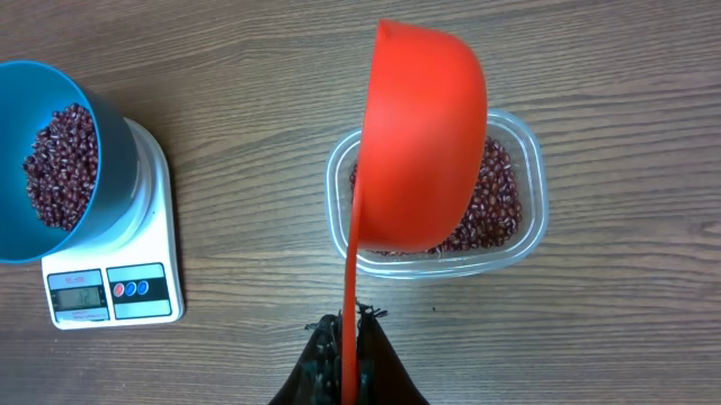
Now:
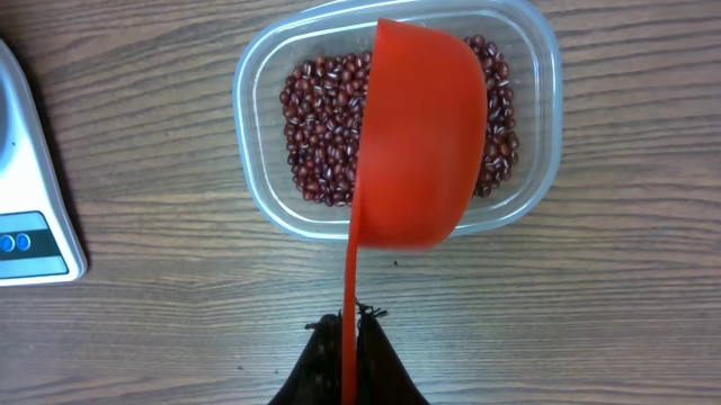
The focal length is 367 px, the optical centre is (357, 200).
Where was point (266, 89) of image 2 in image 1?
[343, 171]
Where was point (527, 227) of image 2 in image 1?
[540, 278]
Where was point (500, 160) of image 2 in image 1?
[509, 219]
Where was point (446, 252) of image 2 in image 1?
[475, 299]
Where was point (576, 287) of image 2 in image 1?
[587, 330]
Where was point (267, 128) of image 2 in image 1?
[342, 198]
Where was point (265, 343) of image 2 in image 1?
hidden
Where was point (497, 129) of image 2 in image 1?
[505, 198]
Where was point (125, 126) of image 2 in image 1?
[230, 201]
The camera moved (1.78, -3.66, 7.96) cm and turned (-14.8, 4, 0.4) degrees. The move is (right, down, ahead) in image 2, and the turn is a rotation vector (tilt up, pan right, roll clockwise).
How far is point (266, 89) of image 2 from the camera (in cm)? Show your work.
Same point in image 1: (343, 171)
Lens distortion: small
Without the rotation = (343, 171) rotated by (14.8, -4, -0.4) degrees = (315, 71)
Shift in x = 315 − 266 = 49 px
Pixels from centre = 315 − 357 = -42 px
Depth = (focal length × move right − pixels from centre × move ahead) ÷ shift = (367 × 1.78 − (-42) × 7.96) ÷ 49 = (653.26 − (-334.32)) ÷ 49 = 987.58 ÷ 49 = 20.2 cm
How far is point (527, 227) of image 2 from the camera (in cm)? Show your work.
Same point in image 1: (540, 278)
Lens distortion: small
Without the rotation = (540, 278) rotated by (14.8, -4, -0.4) degrees = (506, 180)
Shift in y = 180 − 227 = -47 px
Pixels from centre = 180 − 200 = -20 px
Depth = (focal length × move down − pixels from centre × move ahead) ÷ shift = (367 × (-3.66) − (-20) × 7.96) ÷ (-47) = (-1343.22 − (-159.2)) ÷ (-47) = -1184.02 ÷ (-47) = 25.2 cm
